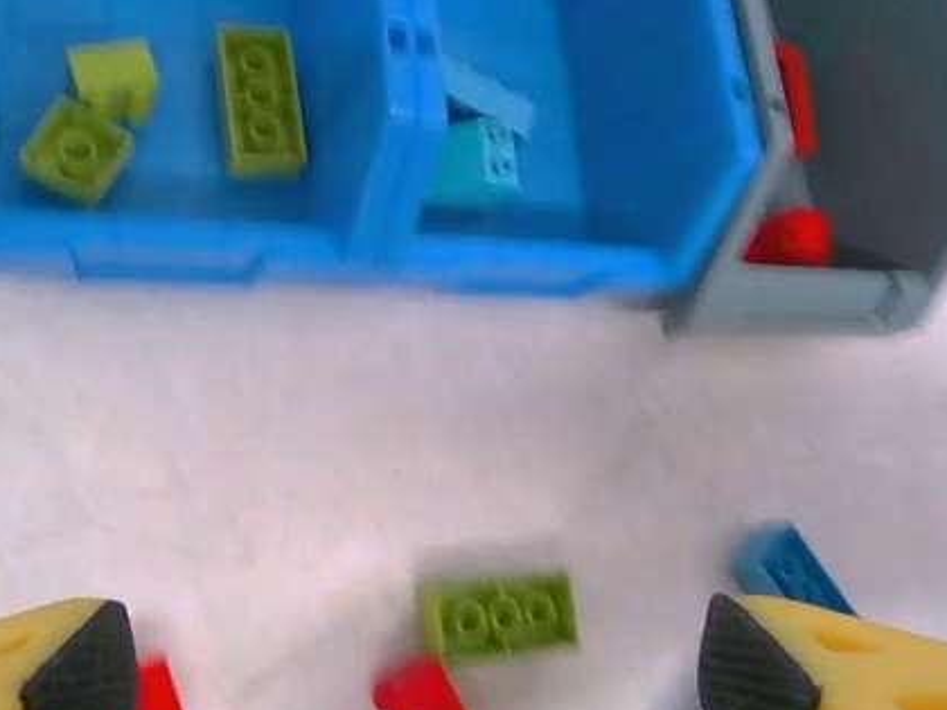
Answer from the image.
Q: which way do i move the gripper sideways to line up with the small lime brick seen at (116, 75)?
A: Left.
Q: in this photo, which way does the small lime brick seen at (116, 75) have to slide to end up at the lime green brick seen at (267, 147): right or left?
A: Right.
Q: Along the gripper's pointing axis, does a displacement of 0.12 m bring the fingertips beyond the plane level with the small lime brick seen at (116, 75)? Answer yes or no.
A: No.
